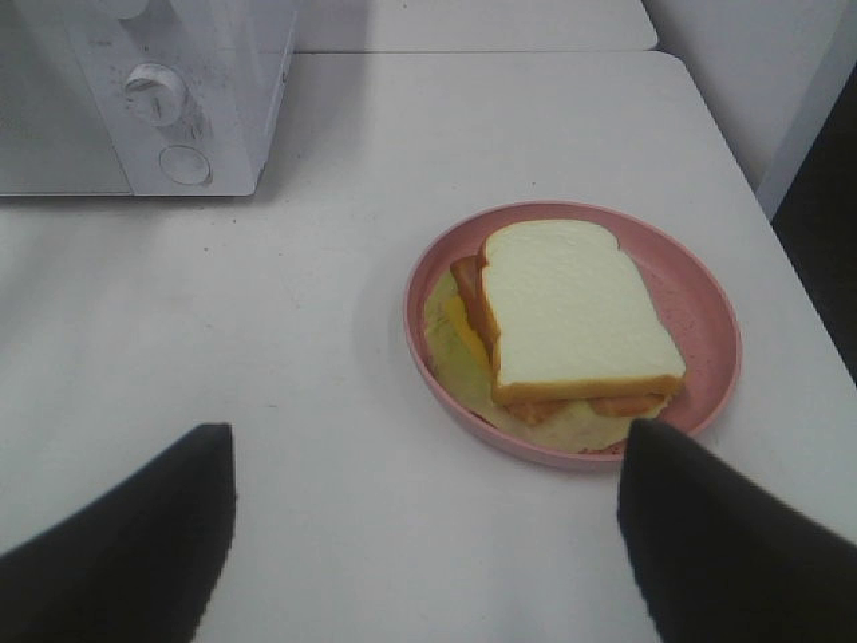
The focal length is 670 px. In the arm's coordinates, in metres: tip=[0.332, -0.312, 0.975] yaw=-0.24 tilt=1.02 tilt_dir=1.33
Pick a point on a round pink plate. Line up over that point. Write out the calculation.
Round pink plate: at (702, 311)
Going straight down, the gripper lands: below the picture
Offset right in the picture ≈ 0.190 m
Offset up in the picture ≈ 0.213 m
Picture right, in the arm's axes = (cos(yaw), sin(yaw)) = (cos(-0.24), sin(-0.24)) = (0.971, -0.238)
Picture up, in the arm's axes = (-sin(yaw), cos(yaw)) = (0.238, 0.971)
Move = offset right × picture right + offset up × picture up = 0.190 × (0.971, -0.238) + 0.213 × (0.238, 0.971) = (0.235, 0.162) m
Goal = tip + move = (0.332, -0.312) + (0.235, 0.162) = (0.567, -0.150) m
Length of the move = √(0.235² + 0.162²) = 0.285 m
Lined up before the move (within 0.02 m)? 0.285 ≥ 0.02, so no
